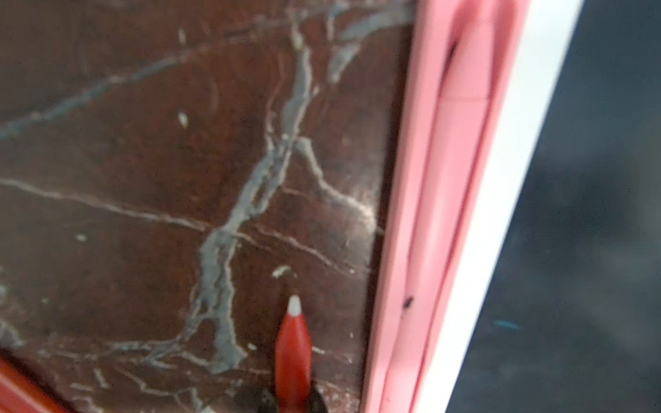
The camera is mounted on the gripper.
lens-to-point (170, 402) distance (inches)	3
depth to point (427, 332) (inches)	3
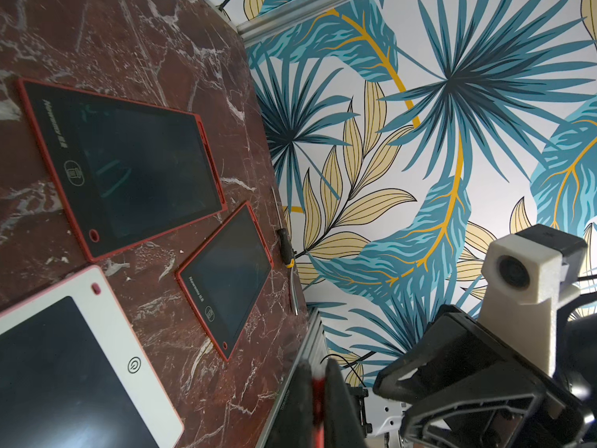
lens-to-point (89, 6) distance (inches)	11
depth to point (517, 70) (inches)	21
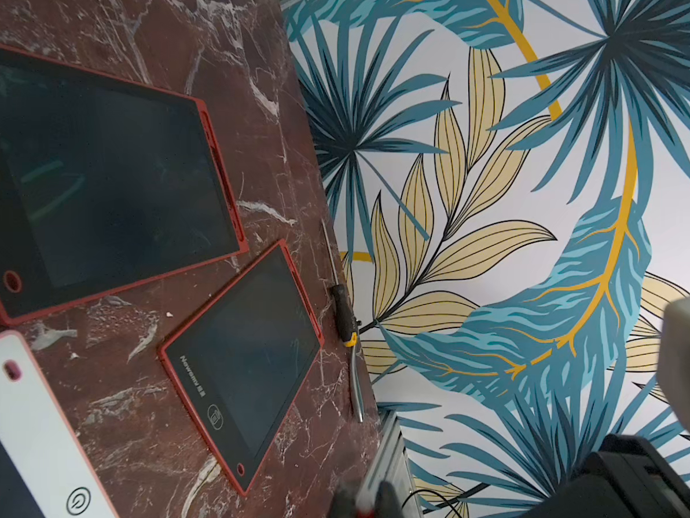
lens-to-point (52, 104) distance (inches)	10
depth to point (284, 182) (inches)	21
